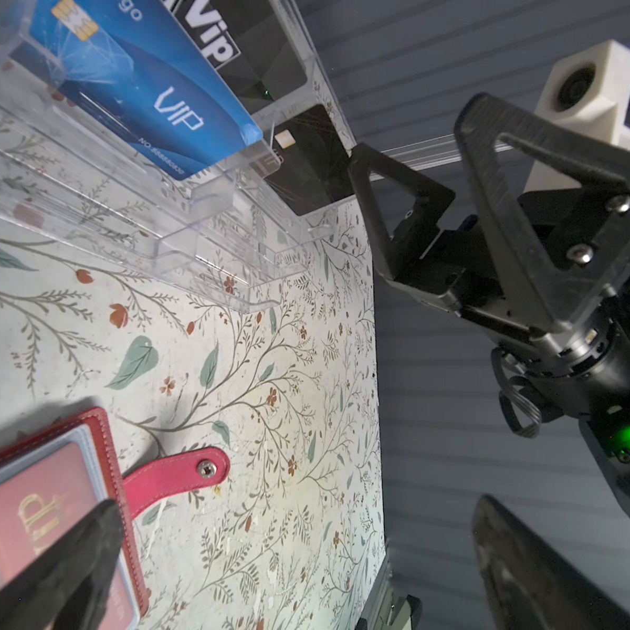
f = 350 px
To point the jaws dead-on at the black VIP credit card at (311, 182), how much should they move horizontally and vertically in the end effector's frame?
10 mm right, then 56 mm up
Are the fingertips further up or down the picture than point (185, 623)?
up
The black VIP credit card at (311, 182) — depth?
229 mm
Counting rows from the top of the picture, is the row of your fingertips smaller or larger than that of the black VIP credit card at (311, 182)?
larger
